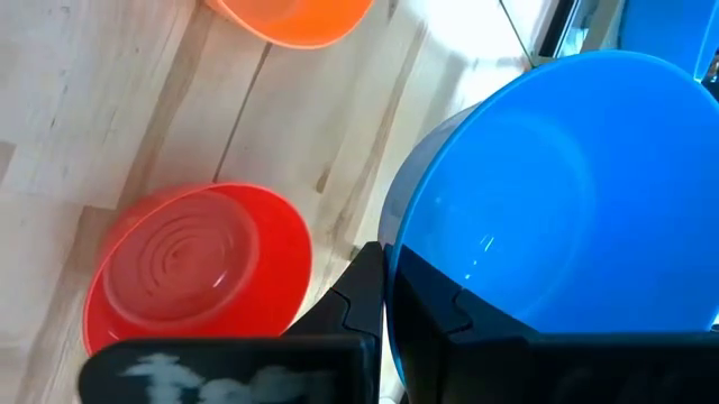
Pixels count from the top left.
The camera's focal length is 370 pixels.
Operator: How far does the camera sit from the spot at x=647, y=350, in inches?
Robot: Around 1.3in.
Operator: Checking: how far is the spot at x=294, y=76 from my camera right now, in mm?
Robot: I'd estimate 239mm.
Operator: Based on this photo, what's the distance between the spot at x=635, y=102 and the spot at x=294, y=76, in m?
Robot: It comes to 0.186m.
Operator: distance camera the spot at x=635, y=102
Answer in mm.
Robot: Estimated at 115mm.
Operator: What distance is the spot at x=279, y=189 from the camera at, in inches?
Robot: The depth is 10.1in.
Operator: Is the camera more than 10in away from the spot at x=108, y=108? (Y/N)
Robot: N
